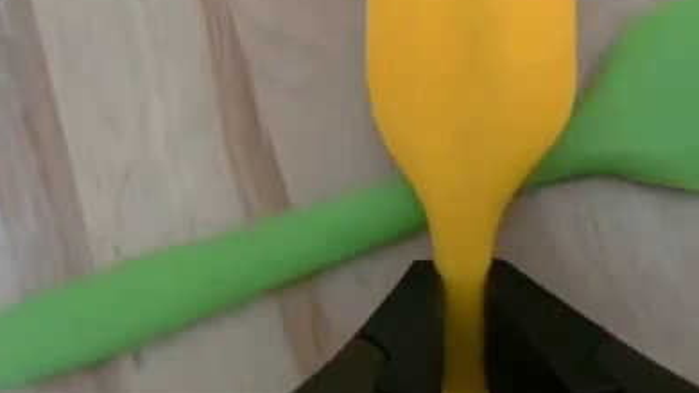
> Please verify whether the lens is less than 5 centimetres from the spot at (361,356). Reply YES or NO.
NO
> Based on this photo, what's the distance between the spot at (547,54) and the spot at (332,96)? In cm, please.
4.4
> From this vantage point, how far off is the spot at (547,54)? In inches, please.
4.0
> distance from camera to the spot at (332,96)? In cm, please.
12.1
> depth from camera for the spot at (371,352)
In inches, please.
2.7
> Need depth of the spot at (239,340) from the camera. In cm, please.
11.8
